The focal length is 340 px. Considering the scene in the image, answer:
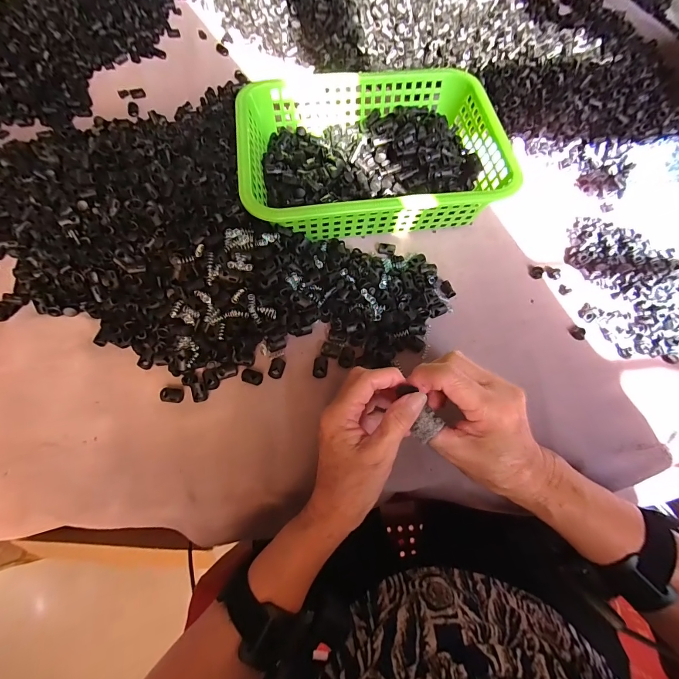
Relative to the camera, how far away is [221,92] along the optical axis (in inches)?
20.59

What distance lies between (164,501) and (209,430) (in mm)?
70

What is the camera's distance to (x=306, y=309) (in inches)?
14.07

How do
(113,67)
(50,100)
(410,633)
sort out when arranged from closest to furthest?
(410,633)
(50,100)
(113,67)

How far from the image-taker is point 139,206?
0.358 meters

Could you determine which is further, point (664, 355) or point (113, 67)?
point (113, 67)

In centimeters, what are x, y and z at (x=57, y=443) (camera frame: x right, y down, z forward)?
(-25.4, 9.4, 31.0)

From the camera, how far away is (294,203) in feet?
1.260

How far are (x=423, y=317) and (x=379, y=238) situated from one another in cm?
12.2

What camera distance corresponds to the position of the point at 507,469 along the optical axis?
25.2cm

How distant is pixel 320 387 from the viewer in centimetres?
34.8

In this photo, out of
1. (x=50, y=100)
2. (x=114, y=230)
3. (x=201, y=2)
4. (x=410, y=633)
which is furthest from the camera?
(x=201, y=2)

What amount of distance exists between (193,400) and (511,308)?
358mm

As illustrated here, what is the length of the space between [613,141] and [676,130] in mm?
112

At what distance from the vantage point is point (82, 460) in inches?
12.24

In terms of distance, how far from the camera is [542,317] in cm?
39.1

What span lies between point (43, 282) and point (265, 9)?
0.580 m

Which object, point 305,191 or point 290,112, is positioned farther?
point 290,112

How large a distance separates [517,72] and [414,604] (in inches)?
27.88

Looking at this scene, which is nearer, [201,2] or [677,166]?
[677,166]

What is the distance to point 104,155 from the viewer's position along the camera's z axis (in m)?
0.402

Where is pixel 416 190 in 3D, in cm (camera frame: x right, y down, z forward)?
(9.1, -17.6, 40.6)

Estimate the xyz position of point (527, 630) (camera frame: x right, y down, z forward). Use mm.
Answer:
(153, 237, 279)
